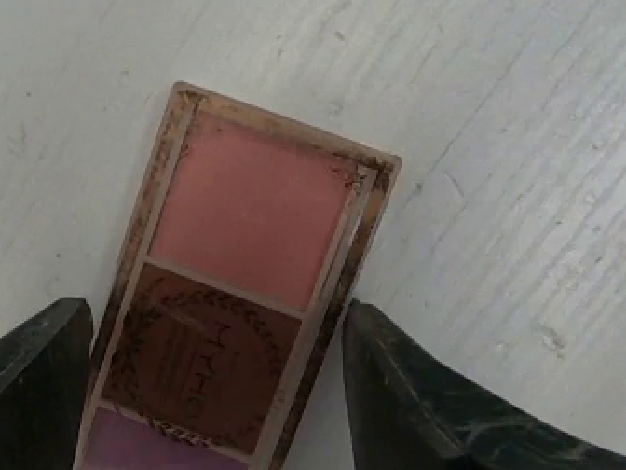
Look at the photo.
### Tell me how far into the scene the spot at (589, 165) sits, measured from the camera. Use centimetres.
It's 14.9 cm away.

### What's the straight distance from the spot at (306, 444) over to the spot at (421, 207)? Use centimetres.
That's roughly 5.6 cm.

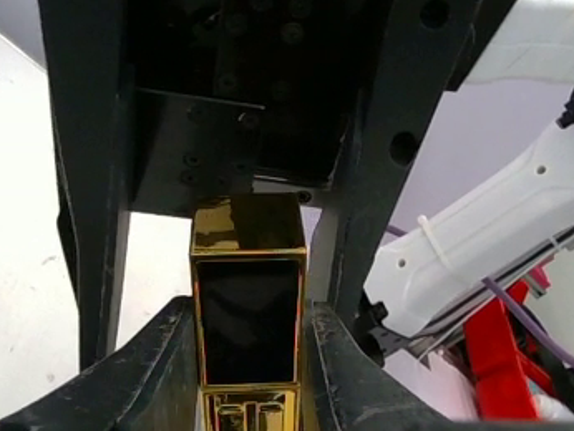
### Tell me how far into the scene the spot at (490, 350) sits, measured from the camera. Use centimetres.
It's 102.0 cm away.

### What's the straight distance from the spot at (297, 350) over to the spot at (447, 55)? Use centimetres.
That's roughly 8.0 cm.

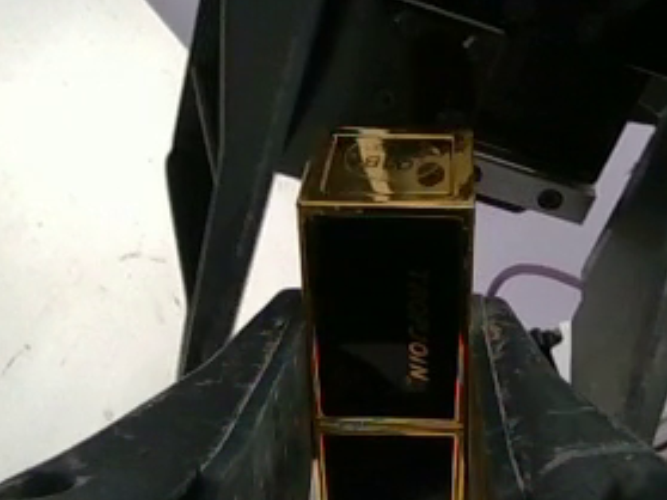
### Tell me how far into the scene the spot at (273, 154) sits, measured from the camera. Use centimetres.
It's 15.5 cm away.

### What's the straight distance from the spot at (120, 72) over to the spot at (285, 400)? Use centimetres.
That's roughly 52.6 cm.

